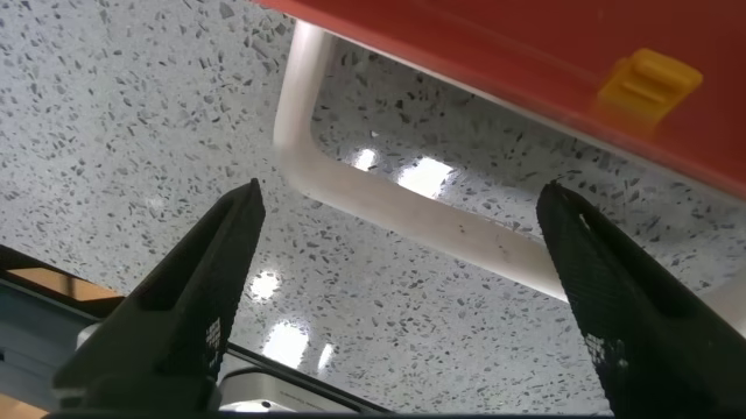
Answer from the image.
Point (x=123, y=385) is 100 mm above the floor.
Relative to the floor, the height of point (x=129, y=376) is 99 mm.
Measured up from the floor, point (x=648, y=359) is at 75 mm.
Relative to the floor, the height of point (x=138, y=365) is 97 mm.
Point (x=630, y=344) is 70 mm above the floor.
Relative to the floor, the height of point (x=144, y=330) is 90 mm.
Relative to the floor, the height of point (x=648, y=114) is 45 mm.
